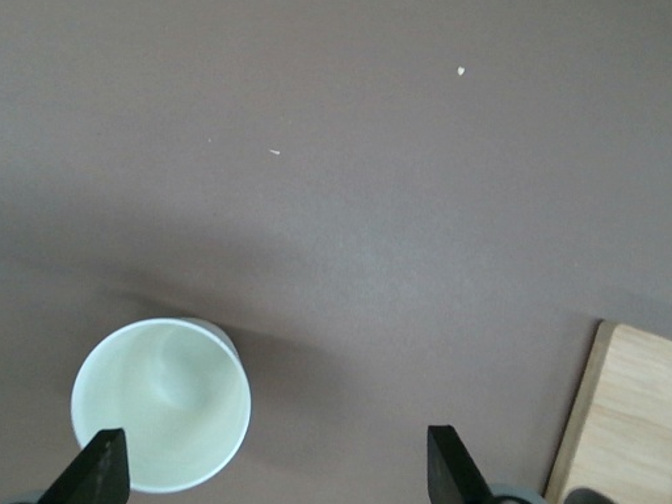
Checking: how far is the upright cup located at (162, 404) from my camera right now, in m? Estimated at 0.287 m.
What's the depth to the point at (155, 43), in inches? It's roughly 11.6 in from the lens.
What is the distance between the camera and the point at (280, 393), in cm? I'd estimate 30.2 cm.
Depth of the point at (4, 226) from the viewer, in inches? 11.1 in.
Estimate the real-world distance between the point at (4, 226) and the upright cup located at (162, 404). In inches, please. It's about 5.4 in.
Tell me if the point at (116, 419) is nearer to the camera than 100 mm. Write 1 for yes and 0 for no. 0
